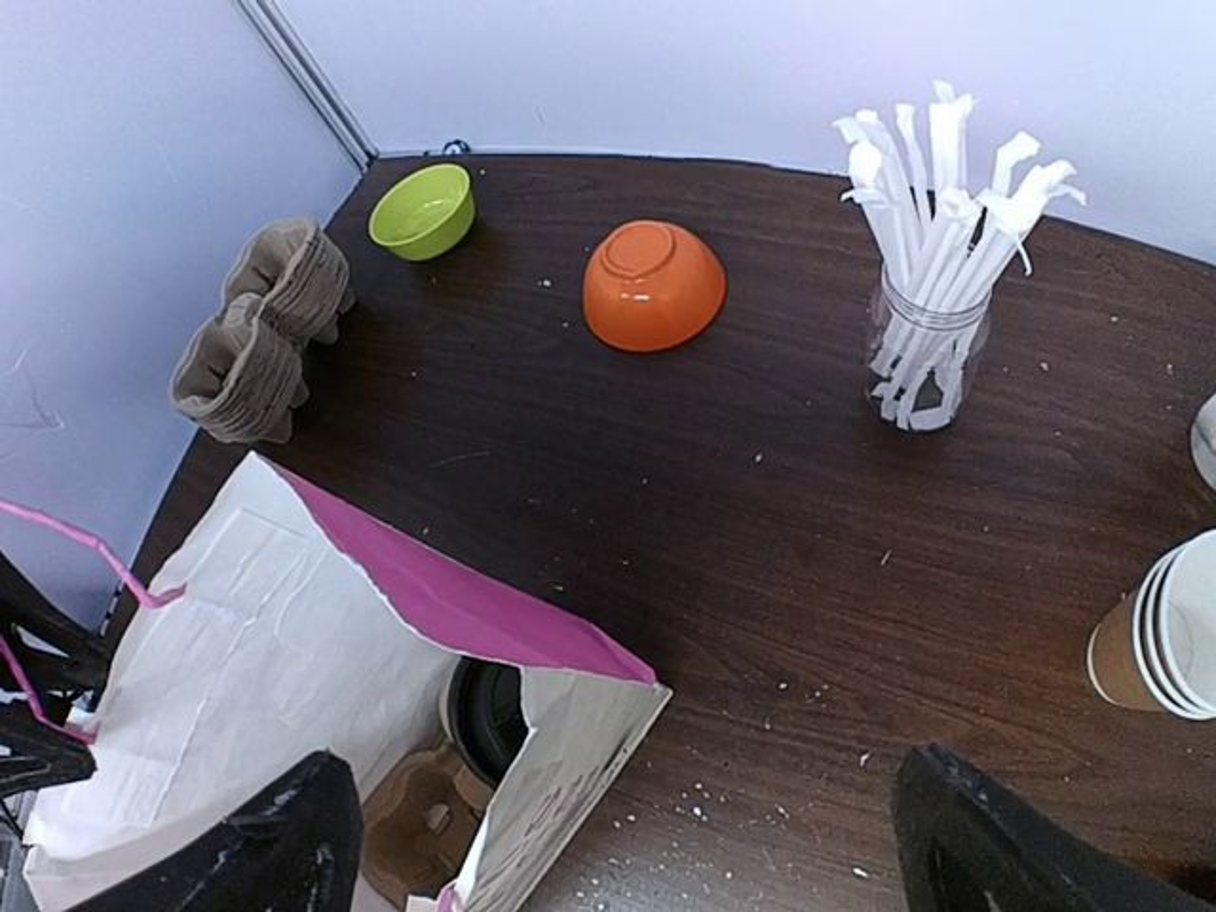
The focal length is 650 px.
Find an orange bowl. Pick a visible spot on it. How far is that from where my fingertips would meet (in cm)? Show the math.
Where the fingertips would meet: at (627, 797), depth ≈ 9.2 cm
Orange bowl: at (652, 284), depth ≈ 46.0 cm
Forward = object depth − fingertip depth = 46.0 − 9.2 = 36.8 cm
Right of the fingertips ≈ 2.4 cm
Down from the fingertips ≈ -17.6 cm
Total distance = √(forward² + right² + down²) = √(36.8² + 2.4² + (-17.6)²) = 40.9 cm
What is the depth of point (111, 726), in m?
0.173
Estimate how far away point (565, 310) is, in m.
0.534
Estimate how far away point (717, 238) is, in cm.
52.5
